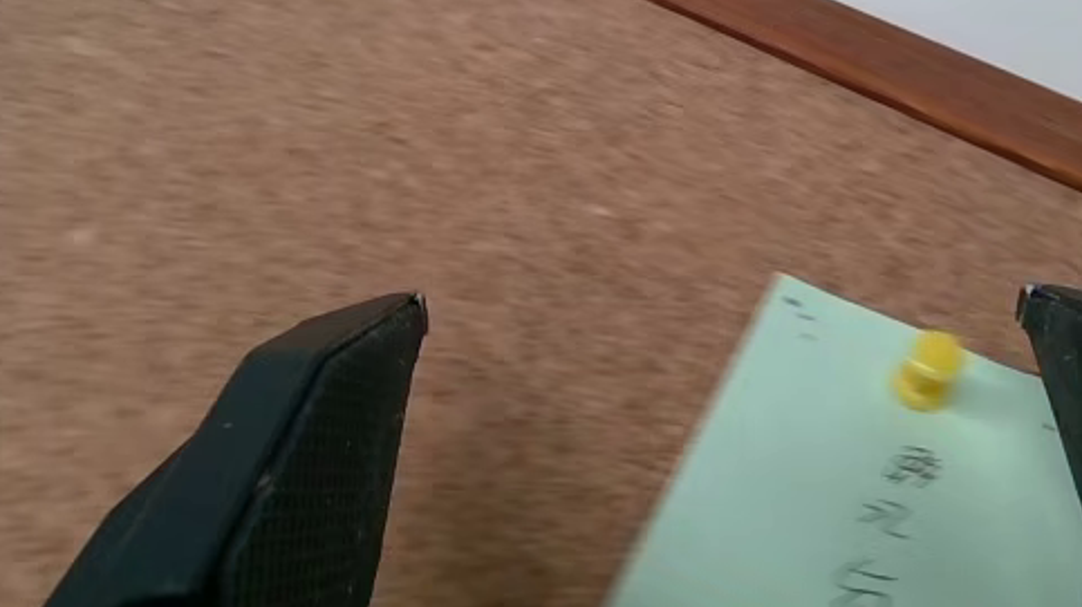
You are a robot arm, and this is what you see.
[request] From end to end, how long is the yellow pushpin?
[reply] approximately 1.1 cm
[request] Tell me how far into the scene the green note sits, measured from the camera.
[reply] approximately 10.3 cm
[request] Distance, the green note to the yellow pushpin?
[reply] approximately 2.7 cm
